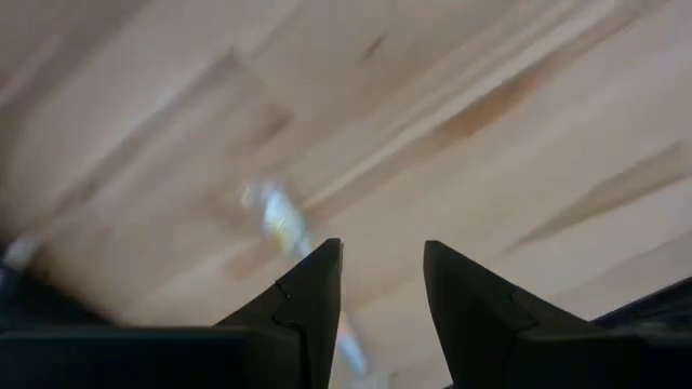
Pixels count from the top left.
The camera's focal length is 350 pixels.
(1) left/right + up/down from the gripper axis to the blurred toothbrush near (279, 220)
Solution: It's 5.0 centimeters left and 2.6 centimeters down in the gripper's frame.
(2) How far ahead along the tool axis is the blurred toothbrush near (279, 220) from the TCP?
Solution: Looks like 8.8 centimeters.
